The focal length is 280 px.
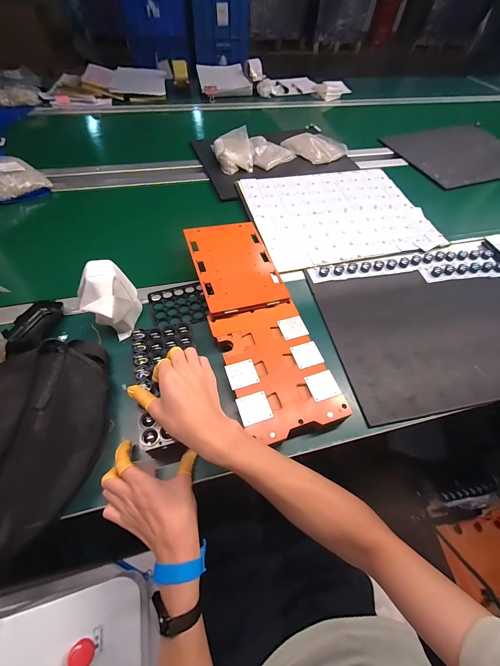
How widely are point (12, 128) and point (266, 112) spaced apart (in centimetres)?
97.7

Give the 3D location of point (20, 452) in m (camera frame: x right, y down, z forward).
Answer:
(-0.310, 0.163, 0.376)

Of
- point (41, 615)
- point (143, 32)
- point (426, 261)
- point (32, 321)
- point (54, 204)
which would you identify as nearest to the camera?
point (41, 615)

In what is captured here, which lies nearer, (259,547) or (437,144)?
(259,547)

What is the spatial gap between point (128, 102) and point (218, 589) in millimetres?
1538

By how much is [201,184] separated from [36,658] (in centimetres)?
93.9

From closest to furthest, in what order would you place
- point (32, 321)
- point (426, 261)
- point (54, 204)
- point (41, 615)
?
point (41, 615)
point (32, 321)
point (426, 261)
point (54, 204)

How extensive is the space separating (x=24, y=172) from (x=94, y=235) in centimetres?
23.0

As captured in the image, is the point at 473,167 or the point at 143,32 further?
the point at 143,32

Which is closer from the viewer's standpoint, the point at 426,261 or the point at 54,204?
the point at 426,261

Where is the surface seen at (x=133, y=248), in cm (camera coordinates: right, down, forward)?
(-32.4, -23.7, 77.4)

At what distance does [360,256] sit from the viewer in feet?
2.203

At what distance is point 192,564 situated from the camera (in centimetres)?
32.8

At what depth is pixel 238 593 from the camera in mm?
463

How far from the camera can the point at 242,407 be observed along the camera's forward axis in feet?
1.404

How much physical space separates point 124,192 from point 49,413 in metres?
0.642

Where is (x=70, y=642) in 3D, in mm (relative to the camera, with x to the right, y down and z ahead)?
(-227, 392, 351)

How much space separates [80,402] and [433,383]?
1.959 feet

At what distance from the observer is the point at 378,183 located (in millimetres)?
847

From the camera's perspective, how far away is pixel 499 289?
65.4 cm

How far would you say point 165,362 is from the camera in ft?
1.258

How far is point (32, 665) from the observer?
32.2cm

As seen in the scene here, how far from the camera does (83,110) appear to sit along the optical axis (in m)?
1.071
